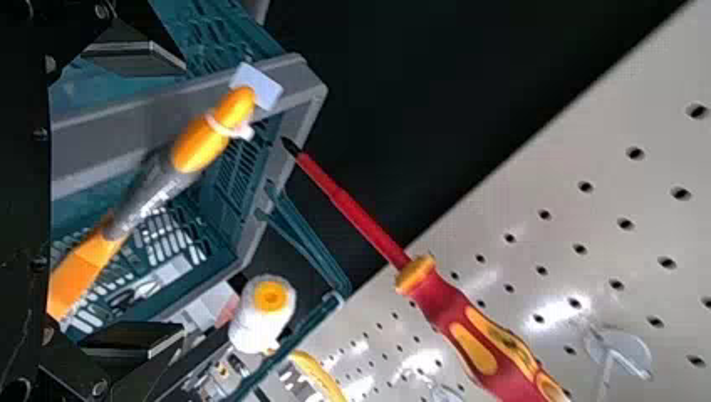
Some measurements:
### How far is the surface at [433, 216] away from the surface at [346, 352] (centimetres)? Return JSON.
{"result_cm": 20.2}

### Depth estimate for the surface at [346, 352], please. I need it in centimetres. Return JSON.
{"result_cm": 41.4}

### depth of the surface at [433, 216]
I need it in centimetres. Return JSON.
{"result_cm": 32.1}

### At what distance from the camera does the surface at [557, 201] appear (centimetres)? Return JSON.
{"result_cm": 21.6}

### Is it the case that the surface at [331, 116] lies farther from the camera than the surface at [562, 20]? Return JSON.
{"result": true}

